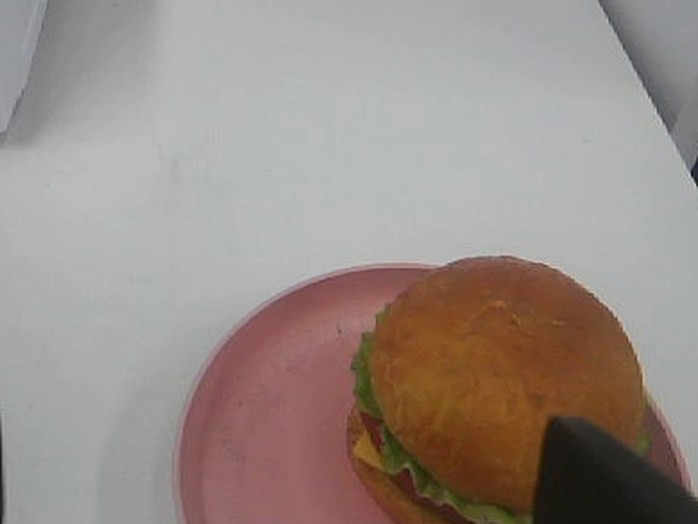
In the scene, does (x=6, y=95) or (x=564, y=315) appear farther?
(x=6, y=95)

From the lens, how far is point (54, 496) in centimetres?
37.7

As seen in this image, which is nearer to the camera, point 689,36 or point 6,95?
point 6,95

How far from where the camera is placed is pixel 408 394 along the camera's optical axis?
32.9 centimetres

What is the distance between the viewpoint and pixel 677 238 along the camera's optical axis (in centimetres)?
51.0

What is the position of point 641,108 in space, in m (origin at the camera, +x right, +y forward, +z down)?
(0.185, 0.586, -0.098)

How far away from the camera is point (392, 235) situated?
49.5 centimetres

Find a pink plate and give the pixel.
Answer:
[263,503]

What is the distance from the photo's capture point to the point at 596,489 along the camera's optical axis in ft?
0.37

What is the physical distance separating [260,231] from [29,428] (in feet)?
0.53

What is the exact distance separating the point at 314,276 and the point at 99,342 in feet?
0.38

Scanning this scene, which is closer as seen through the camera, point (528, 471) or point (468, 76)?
point (528, 471)

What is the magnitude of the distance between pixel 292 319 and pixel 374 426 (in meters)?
0.09

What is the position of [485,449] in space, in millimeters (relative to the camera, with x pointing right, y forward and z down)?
(47, 315, 64)

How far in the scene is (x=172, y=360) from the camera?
42.7cm

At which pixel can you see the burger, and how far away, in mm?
(493, 408), 314 mm

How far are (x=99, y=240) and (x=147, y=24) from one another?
0.677 feet

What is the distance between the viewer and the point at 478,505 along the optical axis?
32.8 centimetres

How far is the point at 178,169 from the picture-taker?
20.35 inches
